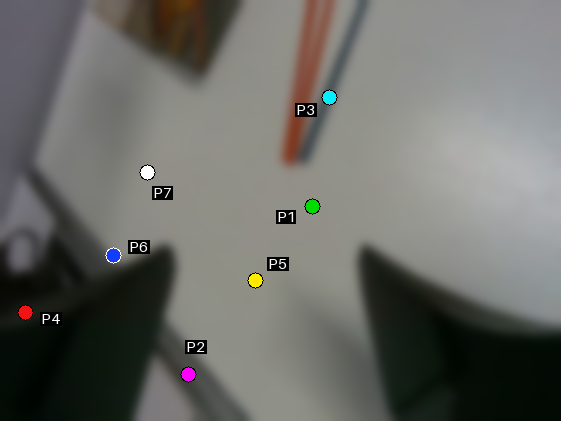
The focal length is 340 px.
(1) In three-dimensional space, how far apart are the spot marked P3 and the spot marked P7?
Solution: Approx. 25.7 cm
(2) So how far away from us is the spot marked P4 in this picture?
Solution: Approx. 7.4 cm
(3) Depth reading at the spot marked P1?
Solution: Approx. 29.7 cm
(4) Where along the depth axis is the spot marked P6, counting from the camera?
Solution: Approx. 46.2 cm
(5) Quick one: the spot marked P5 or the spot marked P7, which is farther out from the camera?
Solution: The spot marked P7
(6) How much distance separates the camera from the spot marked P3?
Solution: Approx. 29.6 cm
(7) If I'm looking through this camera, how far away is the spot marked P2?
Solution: Approx. 36.2 cm
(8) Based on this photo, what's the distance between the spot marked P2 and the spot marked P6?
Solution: Approx. 19.9 cm
